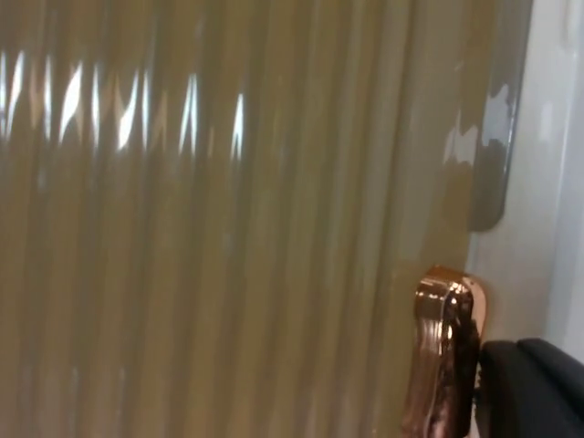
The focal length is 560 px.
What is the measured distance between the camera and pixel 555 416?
8.6 centimetres

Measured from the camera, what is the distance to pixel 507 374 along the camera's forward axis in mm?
101

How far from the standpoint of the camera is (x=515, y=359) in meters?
0.11

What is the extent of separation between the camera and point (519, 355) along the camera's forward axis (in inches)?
4.29

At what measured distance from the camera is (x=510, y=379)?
0.324ft

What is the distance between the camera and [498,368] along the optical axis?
105 millimetres
